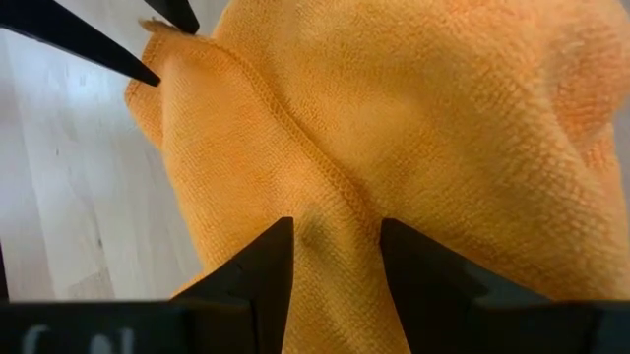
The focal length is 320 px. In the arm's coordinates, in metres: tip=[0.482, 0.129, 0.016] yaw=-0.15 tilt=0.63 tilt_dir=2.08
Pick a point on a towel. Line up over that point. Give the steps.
Towel: at (330, 221)
Where the gripper would land: (351, 231)
Offset right in the picture ≈ -0.008 m
Offset up in the picture ≈ 0.003 m
Picture right, in the arm's axes = (cos(yaw), sin(yaw)) = (cos(-0.15), sin(-0.15)) = (0.989, -0.149)
Picture up, in the arm's axes = (-sin(yaw), cos(yaw)) = (0.149, 0.989)
Move = offset right × picture right + offset up × picture up = -0.008 × (0.989, -0.149) + 0.003 × (0.149, 0.989) = (-0.007, 0.004) m
Target = tip + move = (0.482, 0.129) + (-0.007, 0.004) = (0.475, 0.133) m
Length of the move = √((-0.007)² + 0.004²) = 0.008 m
Lined up before the move (within 0.02 m)? 0.008 < 0.02, so yes
